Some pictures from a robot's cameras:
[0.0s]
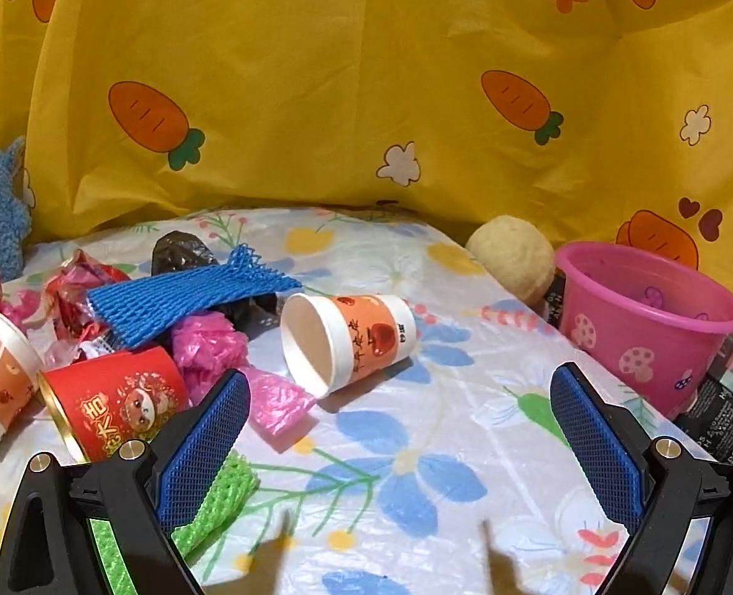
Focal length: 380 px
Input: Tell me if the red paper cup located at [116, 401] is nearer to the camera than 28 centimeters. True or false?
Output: true
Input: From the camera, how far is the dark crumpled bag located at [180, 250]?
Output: Approximately 31.8 centimeters.
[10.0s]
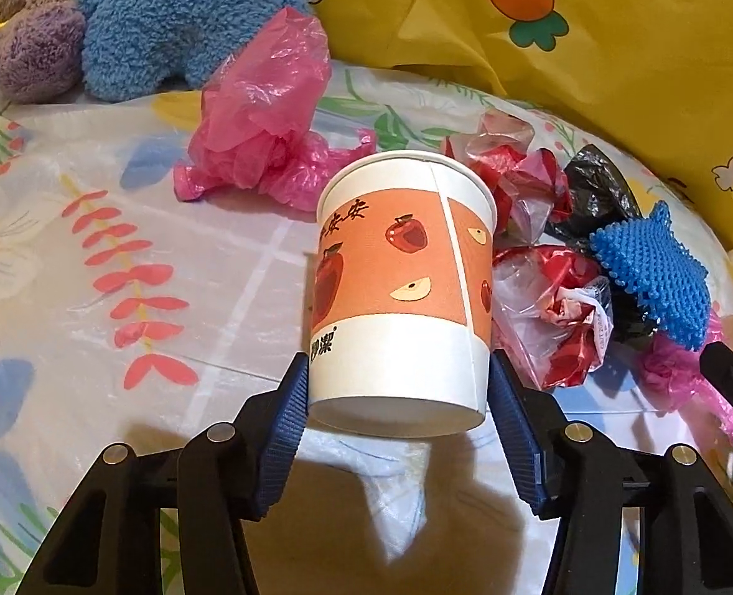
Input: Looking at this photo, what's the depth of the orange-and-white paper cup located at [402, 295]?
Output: Close to 10.1 centimeters.
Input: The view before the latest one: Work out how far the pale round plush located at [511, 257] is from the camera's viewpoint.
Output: Depth: 49.3 centimeters.
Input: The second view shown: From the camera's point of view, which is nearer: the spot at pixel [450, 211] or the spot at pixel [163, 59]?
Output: The spot at pixel [450, 211], I think.
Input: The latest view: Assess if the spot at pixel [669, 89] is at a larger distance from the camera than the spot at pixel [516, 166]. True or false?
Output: true
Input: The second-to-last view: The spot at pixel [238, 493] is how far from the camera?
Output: About 17.5 centimeters from the camera.
